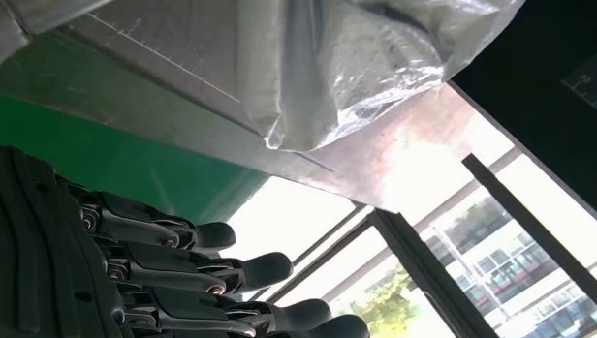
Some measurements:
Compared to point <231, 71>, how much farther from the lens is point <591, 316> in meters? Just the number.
1.89
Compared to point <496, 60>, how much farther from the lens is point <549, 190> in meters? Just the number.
2.03
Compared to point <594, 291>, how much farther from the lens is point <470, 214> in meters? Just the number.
0.40
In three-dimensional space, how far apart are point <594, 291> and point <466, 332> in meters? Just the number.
0.64
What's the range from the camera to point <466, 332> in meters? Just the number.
2.36
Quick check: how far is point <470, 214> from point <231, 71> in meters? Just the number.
2.55
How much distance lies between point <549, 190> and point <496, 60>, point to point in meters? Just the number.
2.37
